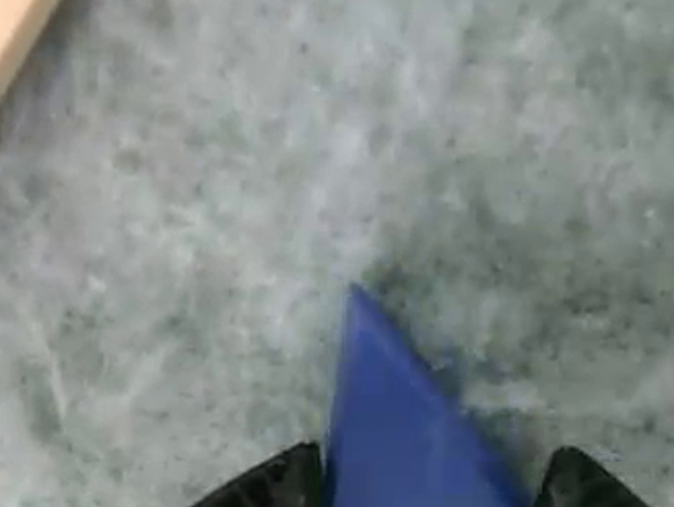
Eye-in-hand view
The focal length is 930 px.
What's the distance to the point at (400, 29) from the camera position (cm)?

Roughly 11.0 centimeters

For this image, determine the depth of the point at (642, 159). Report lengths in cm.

Roughly 11.3 centimeters

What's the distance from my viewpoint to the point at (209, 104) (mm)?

Roughly 113 millimeters

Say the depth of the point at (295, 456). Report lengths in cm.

Roughly 11.9 centimeters

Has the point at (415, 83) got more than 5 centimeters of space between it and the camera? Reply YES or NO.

YES

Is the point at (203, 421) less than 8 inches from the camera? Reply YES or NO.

YES

